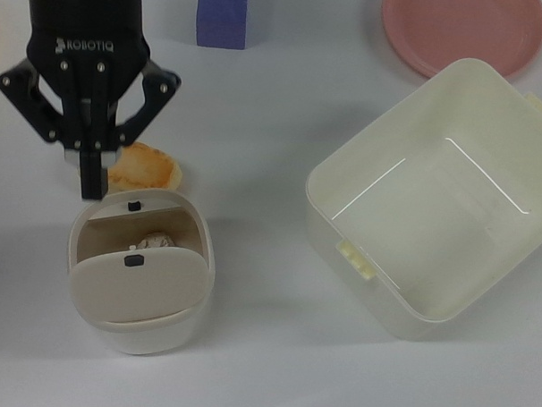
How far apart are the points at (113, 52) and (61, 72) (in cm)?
3.8
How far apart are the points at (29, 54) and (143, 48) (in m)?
0.077
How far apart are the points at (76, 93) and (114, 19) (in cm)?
6.4
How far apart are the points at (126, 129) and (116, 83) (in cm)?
3.3
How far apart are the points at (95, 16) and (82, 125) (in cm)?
8.5
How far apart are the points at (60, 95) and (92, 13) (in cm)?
6.9
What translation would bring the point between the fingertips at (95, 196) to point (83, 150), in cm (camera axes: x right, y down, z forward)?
-0.5, -3.3, -1.8
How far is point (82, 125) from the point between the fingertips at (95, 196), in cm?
5.9
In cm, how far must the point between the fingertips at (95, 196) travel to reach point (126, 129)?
6.4
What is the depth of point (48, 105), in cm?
57.6
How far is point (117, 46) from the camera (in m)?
0.539
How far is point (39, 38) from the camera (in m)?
0.542
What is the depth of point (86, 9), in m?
0.507
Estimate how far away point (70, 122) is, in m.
0.558
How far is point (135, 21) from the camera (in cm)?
53.3
